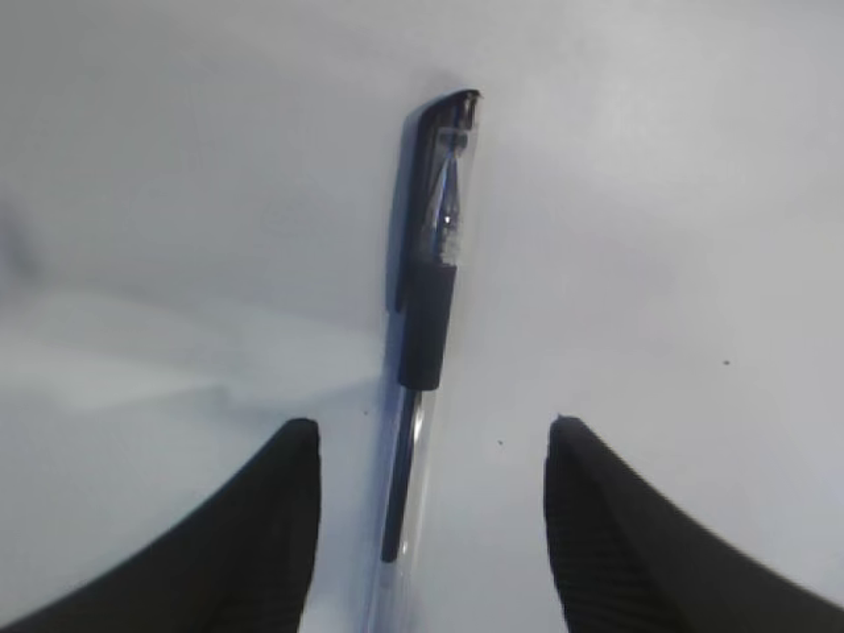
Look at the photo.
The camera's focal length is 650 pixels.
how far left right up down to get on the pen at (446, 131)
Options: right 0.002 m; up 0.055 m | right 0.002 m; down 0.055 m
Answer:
right 0.002 m; up 0.055 m
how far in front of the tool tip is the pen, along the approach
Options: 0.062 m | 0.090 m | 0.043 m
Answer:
0.043 m
